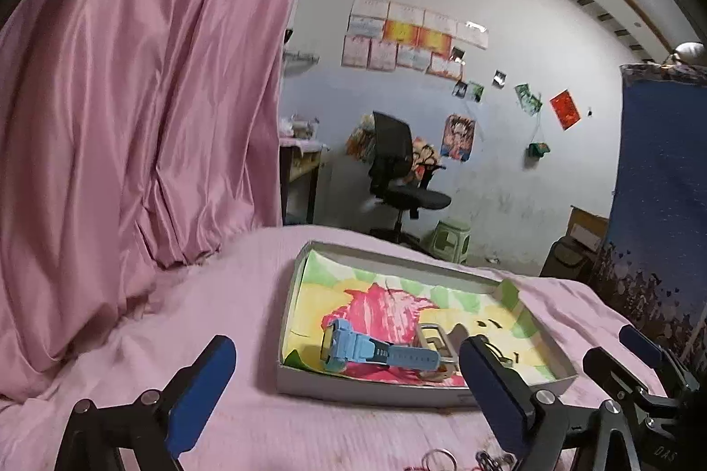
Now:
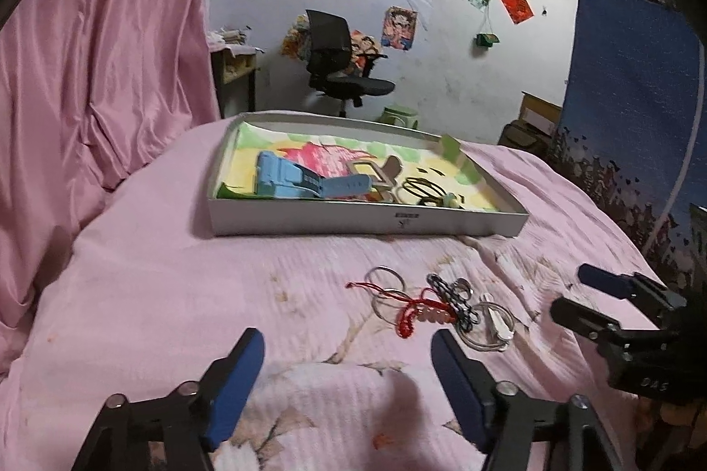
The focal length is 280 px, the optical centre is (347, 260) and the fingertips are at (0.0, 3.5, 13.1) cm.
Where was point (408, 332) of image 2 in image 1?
out of view
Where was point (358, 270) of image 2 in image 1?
[417, 453]
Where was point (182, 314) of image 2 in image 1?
out of view
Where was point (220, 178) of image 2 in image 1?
[287, 327]
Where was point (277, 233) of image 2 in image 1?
[341, 403]
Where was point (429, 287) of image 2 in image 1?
[477, 466]
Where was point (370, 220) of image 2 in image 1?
[432, 399]
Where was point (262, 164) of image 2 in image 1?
[338, 338]
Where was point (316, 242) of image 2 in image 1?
[380, 420]
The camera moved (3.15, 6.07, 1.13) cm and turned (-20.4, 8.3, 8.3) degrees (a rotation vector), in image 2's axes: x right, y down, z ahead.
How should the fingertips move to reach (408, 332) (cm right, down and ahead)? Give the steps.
Same point in image 1: out of view, so can't triangulate
Depth ≈ 16.5 cm
Right of the camera ≈ 3.7 cm
Down from the camera ≈ 4.4 cm
From the fingertips = (right, down, depth) - fingertips = (3.7, 4.4, 16.5) - (0.0, 3.5, 13.1) = (3.7, 0.9, 3.4) cm
Between the fingers? no
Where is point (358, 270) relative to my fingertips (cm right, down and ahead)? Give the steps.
Same point in image 1: (417, 453)
Lens distortion: too large to triangulate
Depth ≈ 19.8 cm
Right of the camera = (x - centre x) × depth / focal length = (358 - 347) × 19.8 / 280 = 0.8 cm
Down from the camera = (y - centre y) × depth / focal length = (270 - 260) × 19.8 / 280 = 0.7 cm
From the fingertips = (right, down, depth) - fingertips = (0.8, 0.7, 19.8) - (0.0, 3.5, 13.1) = (0.8, -2.8, 6.7) cm
Between the fingers? no
